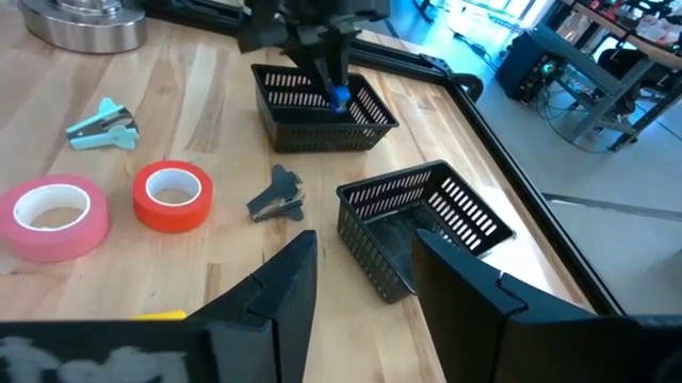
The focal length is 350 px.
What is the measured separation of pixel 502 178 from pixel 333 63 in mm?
299

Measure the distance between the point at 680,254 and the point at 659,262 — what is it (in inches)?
12.30

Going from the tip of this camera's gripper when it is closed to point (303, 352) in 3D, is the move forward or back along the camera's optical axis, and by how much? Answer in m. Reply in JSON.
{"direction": "back", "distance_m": 0.025}

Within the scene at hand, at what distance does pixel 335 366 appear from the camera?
9.91 inches

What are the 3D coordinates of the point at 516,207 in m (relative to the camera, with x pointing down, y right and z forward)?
(0.023, 0.242, 0.471)

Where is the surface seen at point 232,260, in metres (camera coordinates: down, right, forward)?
(0.056, -0.086, 0.283)

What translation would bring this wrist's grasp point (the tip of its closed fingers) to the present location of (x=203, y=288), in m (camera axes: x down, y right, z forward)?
(0.055, -0.112, 0.150)

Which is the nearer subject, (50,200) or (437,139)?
(50,200)

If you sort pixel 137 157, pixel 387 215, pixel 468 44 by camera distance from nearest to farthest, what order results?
pixel 137 157 < pixel 387 215 < pixel 468 44

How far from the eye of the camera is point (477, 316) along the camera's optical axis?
0.073 m

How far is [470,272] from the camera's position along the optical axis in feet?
0.259

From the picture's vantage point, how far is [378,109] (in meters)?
0.441

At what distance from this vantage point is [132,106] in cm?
36.7

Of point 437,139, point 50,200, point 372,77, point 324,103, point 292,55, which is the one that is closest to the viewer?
point 50,200

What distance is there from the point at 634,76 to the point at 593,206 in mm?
1160

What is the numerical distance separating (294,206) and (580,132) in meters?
3.488

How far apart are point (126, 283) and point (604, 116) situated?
3753mm

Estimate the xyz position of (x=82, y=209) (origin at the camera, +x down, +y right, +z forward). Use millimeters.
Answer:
(14, -197, 264)

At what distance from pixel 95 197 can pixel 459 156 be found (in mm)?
447

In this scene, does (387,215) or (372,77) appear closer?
(387,215)

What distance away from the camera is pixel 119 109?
325 millimetres

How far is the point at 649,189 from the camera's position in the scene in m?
2.883

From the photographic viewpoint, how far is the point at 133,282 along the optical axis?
24.7 centimetres

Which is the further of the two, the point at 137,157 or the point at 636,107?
the point at 636,107

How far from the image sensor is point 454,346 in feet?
0.269

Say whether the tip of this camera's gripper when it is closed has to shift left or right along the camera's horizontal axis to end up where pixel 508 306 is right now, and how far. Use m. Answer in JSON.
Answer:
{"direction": "right", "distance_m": 0.021}

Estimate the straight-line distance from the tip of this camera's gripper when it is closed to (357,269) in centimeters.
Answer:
21.5
